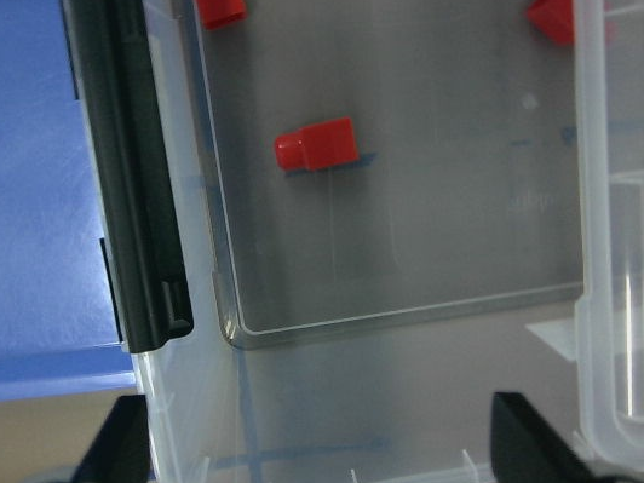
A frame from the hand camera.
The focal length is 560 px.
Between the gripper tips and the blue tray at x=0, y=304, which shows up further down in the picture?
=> the gripper tips
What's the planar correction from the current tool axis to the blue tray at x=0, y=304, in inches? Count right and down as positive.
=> [-9.1, 2.2]
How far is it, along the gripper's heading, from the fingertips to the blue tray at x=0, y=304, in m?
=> 0.274
